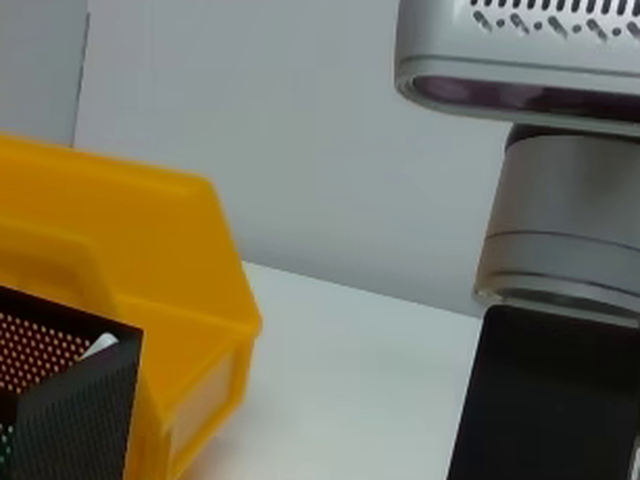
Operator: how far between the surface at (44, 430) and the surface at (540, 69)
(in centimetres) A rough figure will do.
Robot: 17 centimetres
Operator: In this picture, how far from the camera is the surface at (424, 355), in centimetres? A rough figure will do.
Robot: 77 centimetres
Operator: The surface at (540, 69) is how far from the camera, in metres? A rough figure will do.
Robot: 0.25 metres
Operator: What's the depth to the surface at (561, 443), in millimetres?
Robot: 285 millimetres
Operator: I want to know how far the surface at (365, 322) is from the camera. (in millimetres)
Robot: 806 millimetres
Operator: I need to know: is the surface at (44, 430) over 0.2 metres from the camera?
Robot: Yep
